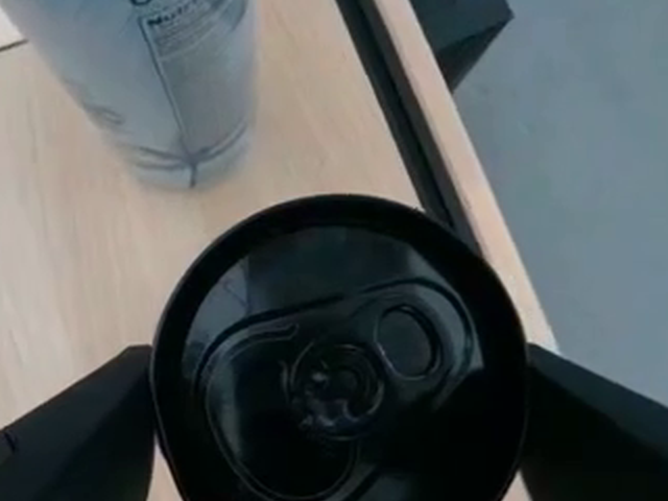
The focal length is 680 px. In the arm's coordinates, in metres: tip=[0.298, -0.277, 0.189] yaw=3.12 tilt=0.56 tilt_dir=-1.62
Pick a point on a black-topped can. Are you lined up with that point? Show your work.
Black-topped can: pixel (341, 383)
Going straight down, the gripper lands at: (341, 369)
Error right in the image ≈ -0.001 m
Error up in the image ≈ -0.002 m
Image right, in the arm's axes = (cos(yaw), sin(yaw)) = (cos(3.12), sin(3.12)) = (-1.000, 0.022)
Image up, in the arm's axes = (-sin(yaw), cos(yaw)) = (-0.022, -1.000)
Move = error right * image right + error up * image up = -0.001 * (-1.000, 0.022) + (-0.002) * (-0.022, -1.000) = (0.001, 0.002) m
New position = tip + move = (0.298, -0.277) + (0.001, 0.002) = (0.299, -0.275) m
Length of the move = sqrt(0.001^2 + 0.002^2) = 0.002 m
Lined up (within 0.02 m)? 0.002 < 0.02, so yes
